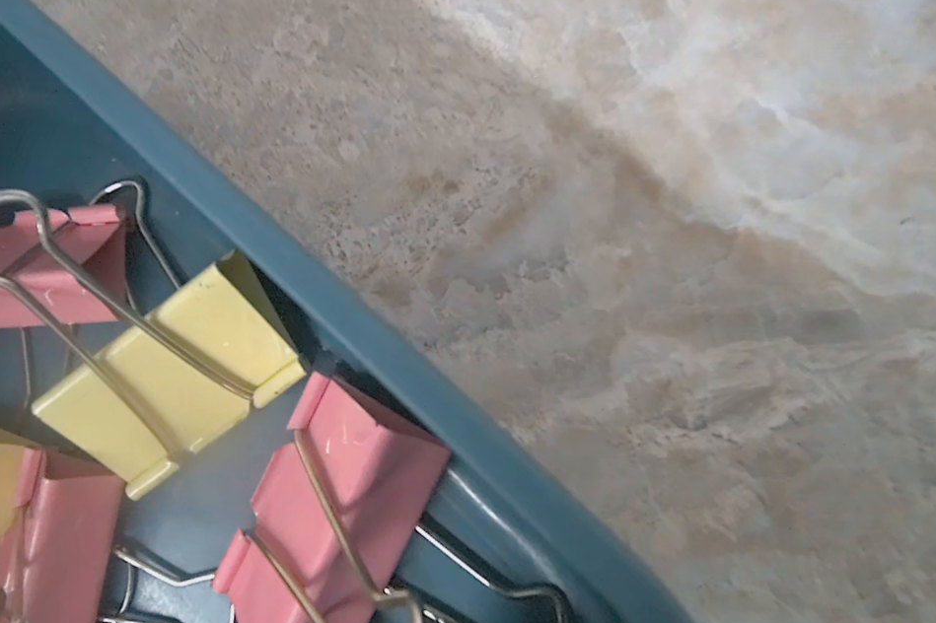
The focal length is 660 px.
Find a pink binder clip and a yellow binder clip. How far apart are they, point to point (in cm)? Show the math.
Pink binder clip: pixel (56, 547), depth ≈ 14.9 cm
Yellow binder clip: pixel (201, 362), depth ≈ 14.4 cm
Gap in the image plane ≈ 5.2 cm
Depth gap = 14.9 - 14.4 = 0.5 cm
Distance = √(gap in the image plane² + depth gap²) = √(5.2² + 0.5²) = 5.2 cm
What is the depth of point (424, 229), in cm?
15.5
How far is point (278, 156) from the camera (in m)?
0.167
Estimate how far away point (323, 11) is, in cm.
16.9
